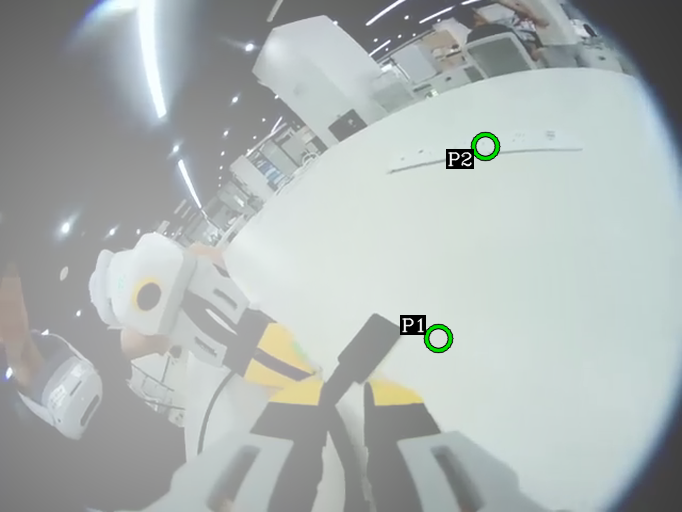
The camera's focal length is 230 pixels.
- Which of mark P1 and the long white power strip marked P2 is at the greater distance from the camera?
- the long white power strip marked P2
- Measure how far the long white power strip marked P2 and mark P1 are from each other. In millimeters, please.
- 232 mm
